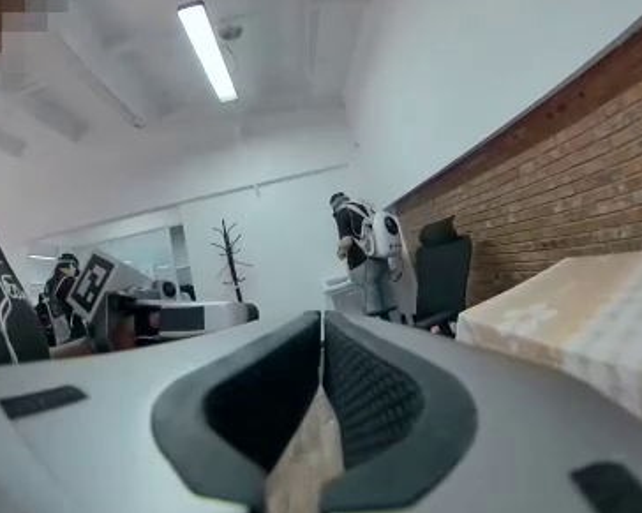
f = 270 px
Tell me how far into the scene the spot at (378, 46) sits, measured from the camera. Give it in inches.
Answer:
From the lens, the spot at (378, 46) is about 73.4 inches away.
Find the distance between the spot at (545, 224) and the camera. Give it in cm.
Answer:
The camera sees the spot at (545, 224) at a depth of 117.6 centimetres.
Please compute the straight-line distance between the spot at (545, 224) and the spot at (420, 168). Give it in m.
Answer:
The Euclidean distance from the spot at (545, 224) to the spot at (420, 168) measures 1.100 metres.
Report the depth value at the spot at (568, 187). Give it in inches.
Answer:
The spot at (568, 187) has a depth from the camera of 37.7 inches.
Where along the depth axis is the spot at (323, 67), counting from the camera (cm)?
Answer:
From the lens, the spot at (323, 67) is about 258.7 centimetres away.
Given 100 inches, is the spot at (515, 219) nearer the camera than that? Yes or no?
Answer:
Yes
